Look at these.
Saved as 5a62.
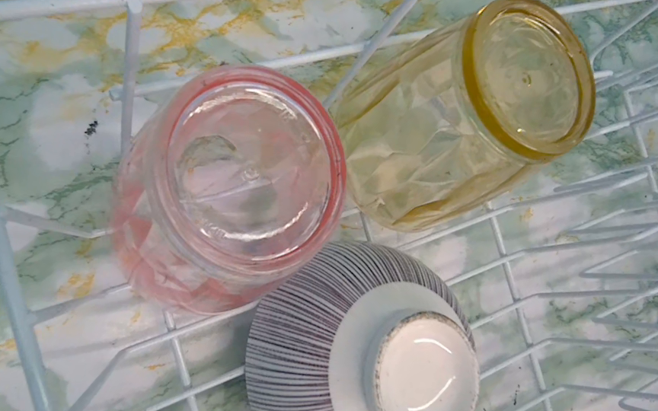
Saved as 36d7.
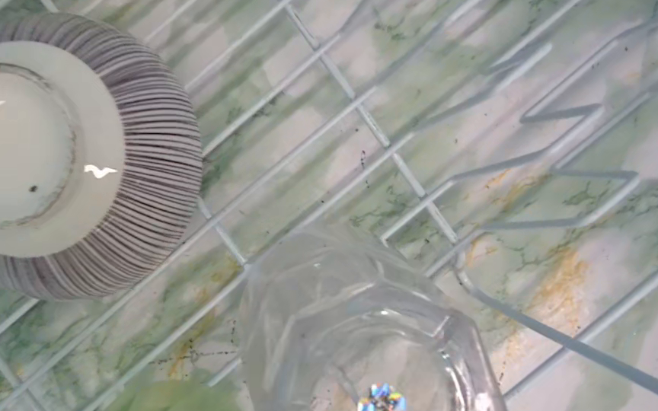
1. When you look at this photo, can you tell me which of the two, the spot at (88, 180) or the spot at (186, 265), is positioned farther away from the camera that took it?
The spot at (186, 265)
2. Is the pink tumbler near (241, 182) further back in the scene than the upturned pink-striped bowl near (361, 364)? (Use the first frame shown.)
No
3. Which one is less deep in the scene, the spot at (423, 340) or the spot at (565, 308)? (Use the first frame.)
The spot at (423, 340)
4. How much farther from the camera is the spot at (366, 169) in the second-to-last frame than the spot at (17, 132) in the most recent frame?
9.3 centimetres
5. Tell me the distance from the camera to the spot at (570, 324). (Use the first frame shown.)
36.0 centimetres
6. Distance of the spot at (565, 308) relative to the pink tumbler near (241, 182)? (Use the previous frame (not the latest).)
28.5 centimetres
